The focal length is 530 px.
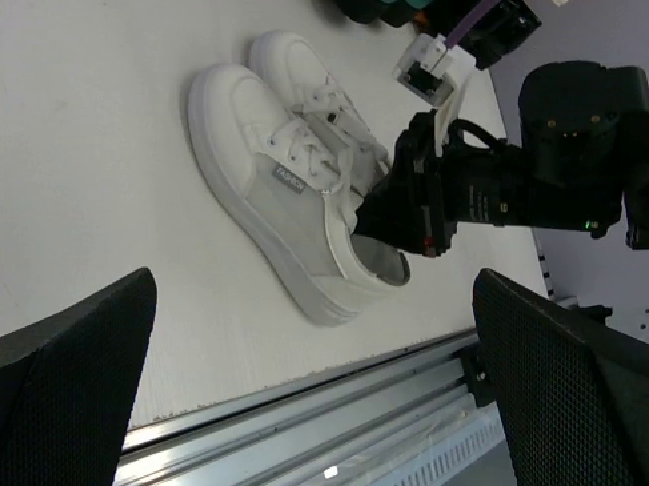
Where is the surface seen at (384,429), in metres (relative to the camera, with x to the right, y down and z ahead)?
(0.056, 0.175, 0.496)

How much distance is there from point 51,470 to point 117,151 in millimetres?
312

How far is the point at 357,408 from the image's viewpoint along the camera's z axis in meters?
0.479

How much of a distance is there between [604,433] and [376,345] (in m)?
0.438

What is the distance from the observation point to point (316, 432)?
439 millimetres

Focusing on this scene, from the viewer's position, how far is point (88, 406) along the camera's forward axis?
10.7cm

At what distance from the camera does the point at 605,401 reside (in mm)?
84

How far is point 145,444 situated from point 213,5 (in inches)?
14.43

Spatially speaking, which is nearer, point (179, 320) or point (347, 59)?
point (179, 320)

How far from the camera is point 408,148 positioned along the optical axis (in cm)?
37.0

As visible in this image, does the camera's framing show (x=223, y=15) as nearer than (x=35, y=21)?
No

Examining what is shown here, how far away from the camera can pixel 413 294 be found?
0.581 meters

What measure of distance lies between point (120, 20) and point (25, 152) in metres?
0.137

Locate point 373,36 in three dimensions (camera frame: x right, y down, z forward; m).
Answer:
(0.062, -0.259, 0.645)

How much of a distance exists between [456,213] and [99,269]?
0.252m

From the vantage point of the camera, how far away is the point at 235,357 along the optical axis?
400 mm

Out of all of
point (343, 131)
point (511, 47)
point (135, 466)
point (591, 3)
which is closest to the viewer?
point (135, 466)

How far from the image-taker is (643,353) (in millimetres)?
89

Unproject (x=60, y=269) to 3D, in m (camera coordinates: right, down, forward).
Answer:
(-0.164, 0.017, 0.324)

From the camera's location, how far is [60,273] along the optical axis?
32.4cm

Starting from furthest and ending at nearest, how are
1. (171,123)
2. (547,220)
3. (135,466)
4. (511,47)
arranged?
(511,47) → (171,123) → (547,220) → (135,466)

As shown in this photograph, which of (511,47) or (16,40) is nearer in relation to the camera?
(16,40)

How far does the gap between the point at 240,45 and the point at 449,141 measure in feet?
0.733
